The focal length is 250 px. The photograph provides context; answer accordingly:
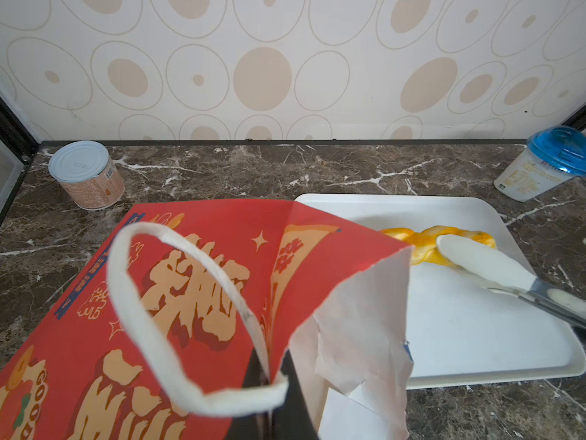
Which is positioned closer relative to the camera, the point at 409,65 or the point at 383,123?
the point at 409,65

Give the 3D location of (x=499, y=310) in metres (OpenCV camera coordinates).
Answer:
(0.299, 0.123, 0.392)

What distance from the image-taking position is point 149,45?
0.354m

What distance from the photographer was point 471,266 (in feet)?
1.012

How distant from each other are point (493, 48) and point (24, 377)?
745 mm

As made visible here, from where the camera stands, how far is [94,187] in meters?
0.322

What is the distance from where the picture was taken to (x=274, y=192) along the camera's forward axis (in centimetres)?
43.4

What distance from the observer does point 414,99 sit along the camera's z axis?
0.539 meters

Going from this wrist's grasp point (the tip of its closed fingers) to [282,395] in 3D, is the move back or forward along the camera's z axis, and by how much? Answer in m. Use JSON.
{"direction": "back", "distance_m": 0.025}

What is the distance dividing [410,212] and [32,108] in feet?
2.222

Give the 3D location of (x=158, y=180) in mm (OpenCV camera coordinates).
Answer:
(-231, -63, 400)

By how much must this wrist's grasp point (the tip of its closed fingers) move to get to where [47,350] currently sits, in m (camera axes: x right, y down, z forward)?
(-0.152, 0.029, 0.052)

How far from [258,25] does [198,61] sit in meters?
0.108

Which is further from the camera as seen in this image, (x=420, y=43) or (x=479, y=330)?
(x=420, y=43)

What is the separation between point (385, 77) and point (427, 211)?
9.79 inches

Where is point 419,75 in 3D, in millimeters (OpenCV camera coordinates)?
(240, -260, 500)

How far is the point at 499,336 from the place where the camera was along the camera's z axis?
0.369m

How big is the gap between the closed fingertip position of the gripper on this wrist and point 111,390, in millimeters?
93

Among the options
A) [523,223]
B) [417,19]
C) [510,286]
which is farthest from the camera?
[523,223]

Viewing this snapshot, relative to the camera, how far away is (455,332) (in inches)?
14.17

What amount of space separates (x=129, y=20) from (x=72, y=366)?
1.335ft

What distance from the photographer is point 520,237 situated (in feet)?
1.582

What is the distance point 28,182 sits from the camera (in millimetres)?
352

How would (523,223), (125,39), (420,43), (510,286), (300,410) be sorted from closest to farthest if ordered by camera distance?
(300,410)
(510,286)
(125,39)
(420,43)
(523,223)

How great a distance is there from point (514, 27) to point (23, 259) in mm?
843

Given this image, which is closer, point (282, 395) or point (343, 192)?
point (282, 395)

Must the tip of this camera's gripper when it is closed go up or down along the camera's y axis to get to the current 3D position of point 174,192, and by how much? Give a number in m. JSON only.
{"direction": "up", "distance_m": 0.094}
